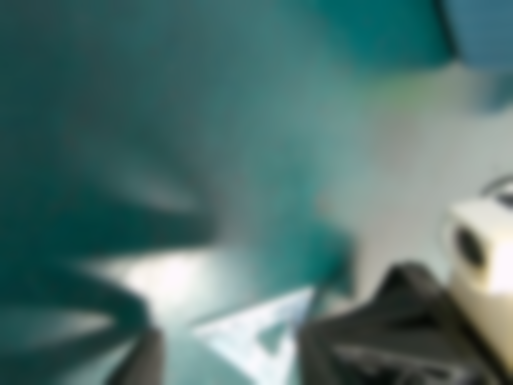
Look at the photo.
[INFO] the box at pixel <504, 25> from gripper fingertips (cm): 19.9
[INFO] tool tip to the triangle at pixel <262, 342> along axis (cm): 3.7
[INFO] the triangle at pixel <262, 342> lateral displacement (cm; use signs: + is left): -1.7
